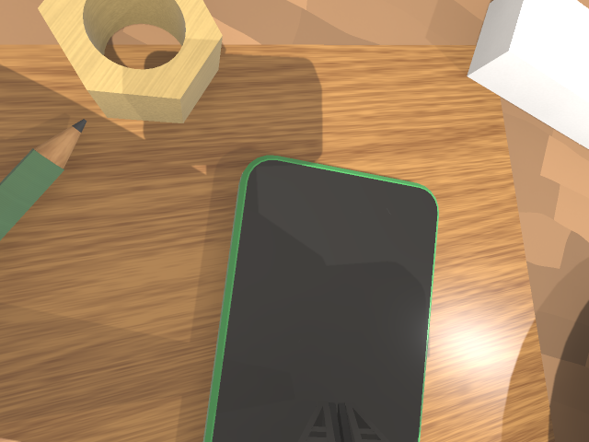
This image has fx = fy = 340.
**Seen from the camera, which is farther off, the block near x=538, y=61 or the nut near x=131, y=87? Reply in plain English.**
The block is further.

**For point x=458, y=299 and point x=284, y=431, how much farther from the camera is the first? Round it. Reply in plain English.**
3 centimeters farther.

**Measure how far point x=575, y=130 and the block near x=538, y=61 are from each other. Round it. Reply in plain English.**
About 4 centimeters.

